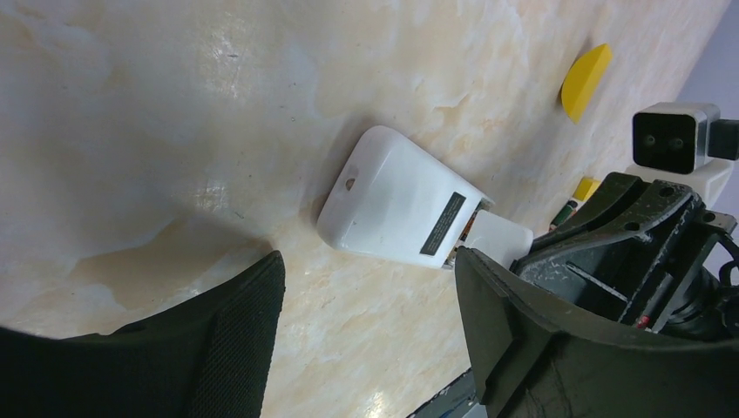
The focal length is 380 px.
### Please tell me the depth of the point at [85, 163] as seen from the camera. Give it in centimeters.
About 9.2 centimeters.

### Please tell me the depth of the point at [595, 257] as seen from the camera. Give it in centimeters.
About 22.3 centimeters.

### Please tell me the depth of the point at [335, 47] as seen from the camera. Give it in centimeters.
About 12.7 centimeters.

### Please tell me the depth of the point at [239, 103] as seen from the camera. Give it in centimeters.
About 11.3 centimeters.

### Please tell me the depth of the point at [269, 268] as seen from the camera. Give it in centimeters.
About 12.3 centimeters.

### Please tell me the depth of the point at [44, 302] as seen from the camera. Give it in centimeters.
About 10.0 centimeters.

